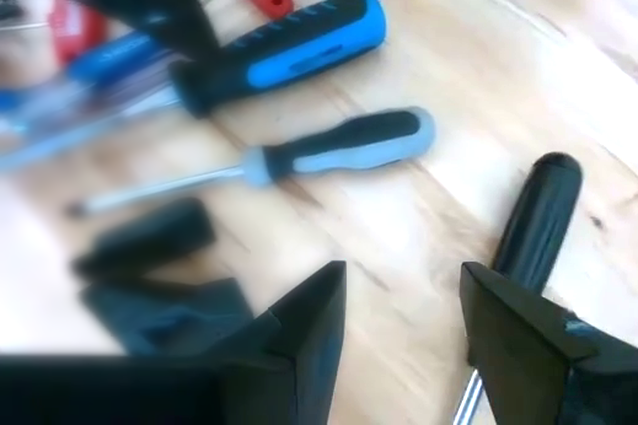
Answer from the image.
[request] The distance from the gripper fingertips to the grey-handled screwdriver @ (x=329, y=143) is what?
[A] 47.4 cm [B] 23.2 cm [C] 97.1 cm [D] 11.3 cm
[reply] D
